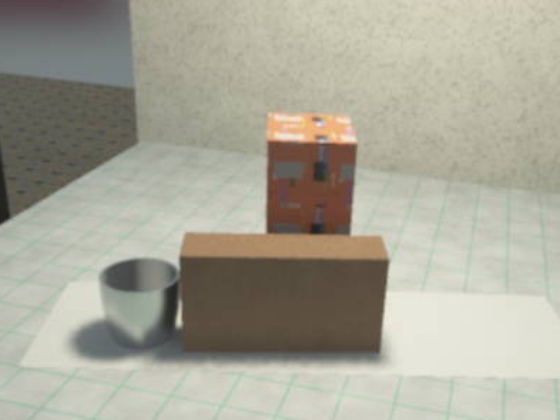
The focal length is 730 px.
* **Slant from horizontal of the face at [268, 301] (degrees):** 90
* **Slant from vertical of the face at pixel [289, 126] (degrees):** 90
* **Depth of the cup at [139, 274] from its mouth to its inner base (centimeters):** 7
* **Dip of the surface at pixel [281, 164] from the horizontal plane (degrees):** 90
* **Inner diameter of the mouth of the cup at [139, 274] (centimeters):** 8
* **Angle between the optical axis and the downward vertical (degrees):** 68
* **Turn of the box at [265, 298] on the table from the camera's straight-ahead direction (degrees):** 88
